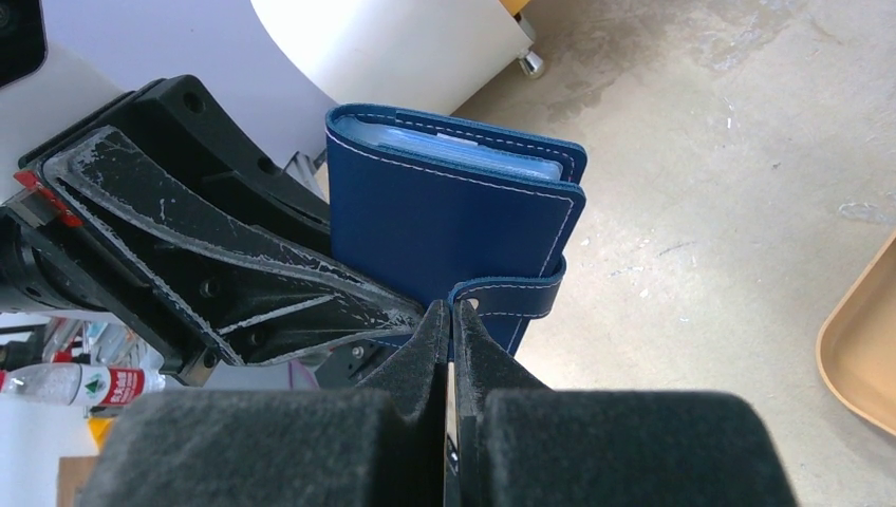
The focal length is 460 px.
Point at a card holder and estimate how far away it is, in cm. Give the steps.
Pixel: (452, 226)
Opposite edges: (331, 203), (562, 252)
Span in the image = √((562 - 331)² + (252 - 203)²) = 236 px
True span ≈ 7.3 cm
Depth = focal length · true span / span in the image = 460 · 7.3 / 236 = 14.2 cm
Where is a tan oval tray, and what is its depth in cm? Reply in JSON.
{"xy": [857, 337], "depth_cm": 28.6}
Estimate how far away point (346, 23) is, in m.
0.375
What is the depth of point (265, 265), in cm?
15.3
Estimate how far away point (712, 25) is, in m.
0.405
